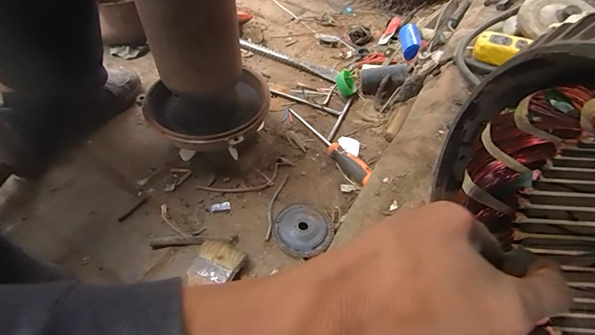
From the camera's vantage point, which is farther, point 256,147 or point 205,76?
point 256,147

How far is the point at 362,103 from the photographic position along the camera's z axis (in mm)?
753

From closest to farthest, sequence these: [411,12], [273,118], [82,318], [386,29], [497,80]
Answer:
[82,318] → [497,80] → [273,118] → [386,29] → [411,12]

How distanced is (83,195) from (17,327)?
1.728ft

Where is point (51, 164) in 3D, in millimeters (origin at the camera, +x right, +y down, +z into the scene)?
(-452, -6, 606)

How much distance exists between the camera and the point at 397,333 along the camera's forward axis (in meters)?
0.150

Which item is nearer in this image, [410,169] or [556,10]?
[410,169]

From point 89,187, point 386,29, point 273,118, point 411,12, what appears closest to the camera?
point 89,187

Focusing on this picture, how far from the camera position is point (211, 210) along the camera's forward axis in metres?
0.552

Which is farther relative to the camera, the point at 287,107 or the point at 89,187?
the point at 287,107

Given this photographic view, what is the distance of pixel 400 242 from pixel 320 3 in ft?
3.566

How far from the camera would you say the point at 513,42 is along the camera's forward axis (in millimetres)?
566

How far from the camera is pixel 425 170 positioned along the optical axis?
41.9 cm

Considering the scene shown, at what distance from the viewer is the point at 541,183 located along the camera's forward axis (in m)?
0.253

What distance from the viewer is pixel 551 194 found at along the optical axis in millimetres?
257

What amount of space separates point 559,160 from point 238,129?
16.98 inches

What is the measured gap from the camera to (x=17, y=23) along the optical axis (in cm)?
48.4

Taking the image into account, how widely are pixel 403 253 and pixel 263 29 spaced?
3.074 ft

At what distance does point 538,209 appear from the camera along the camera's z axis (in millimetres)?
262

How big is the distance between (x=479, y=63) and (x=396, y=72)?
7.21 inches

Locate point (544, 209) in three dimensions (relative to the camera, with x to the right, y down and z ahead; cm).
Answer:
(19.6, 3.4, 26.1)

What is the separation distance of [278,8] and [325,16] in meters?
0.174

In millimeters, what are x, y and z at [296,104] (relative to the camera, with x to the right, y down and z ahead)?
(-1, -140, 733)
